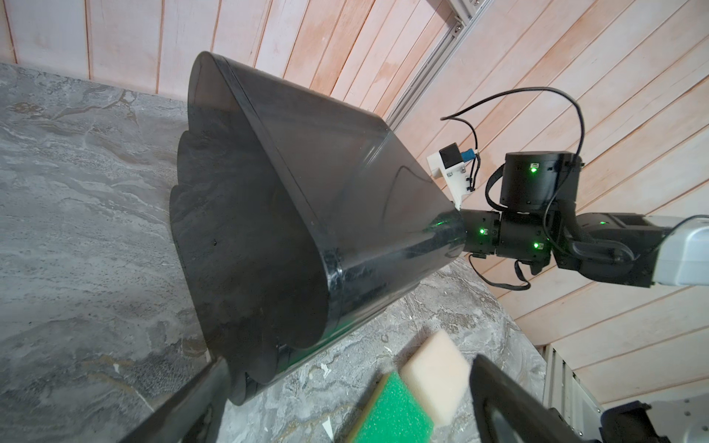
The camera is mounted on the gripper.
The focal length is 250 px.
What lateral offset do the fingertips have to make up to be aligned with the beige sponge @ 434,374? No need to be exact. The horizontal offset in the image from the tool tip to the beige sponge @ 434,374 is 0.11 meters right.
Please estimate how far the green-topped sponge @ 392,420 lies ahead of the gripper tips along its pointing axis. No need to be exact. The approach-axis offset between the TCP and the green-topped sponge @ 392,420 is 0.08 meters.
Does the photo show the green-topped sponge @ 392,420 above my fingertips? No.
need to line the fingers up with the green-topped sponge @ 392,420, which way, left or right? Relative to the gripper, the green-topped sponge @ 392,420 is on the right.
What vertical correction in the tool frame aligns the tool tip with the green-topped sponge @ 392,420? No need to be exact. In the wrist camera image, the vertical offset of the green-topped sponge @ 392,420 from the gripper's pointing line is 0.20 meters down.
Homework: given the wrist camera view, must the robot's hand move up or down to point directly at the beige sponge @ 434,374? In the wrist camera frame, the gripper points at the beige sponge @ 434,374 by going down.
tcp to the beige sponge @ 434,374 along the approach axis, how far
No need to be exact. Moving straight along its axis, the tool tip reaches the level of the beige sponge @ 434,374 after 0.14 meters.
